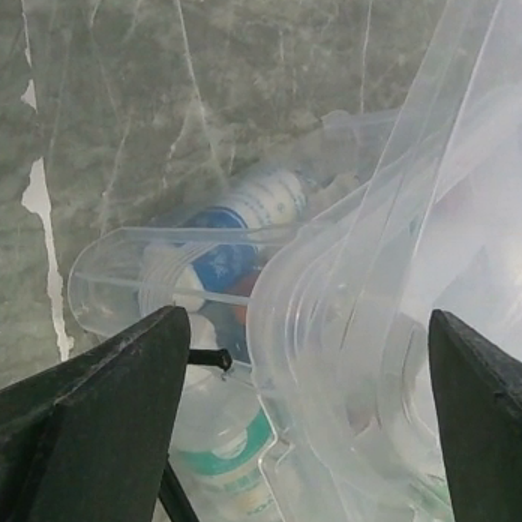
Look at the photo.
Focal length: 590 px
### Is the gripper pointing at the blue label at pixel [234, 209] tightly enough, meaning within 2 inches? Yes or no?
No

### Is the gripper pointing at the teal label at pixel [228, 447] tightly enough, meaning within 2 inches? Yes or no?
No

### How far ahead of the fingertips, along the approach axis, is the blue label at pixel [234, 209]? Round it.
Moving straight along its axis, the tool tip reaches the level of the blue label at pixel [234, 209] after 10 centimetres.

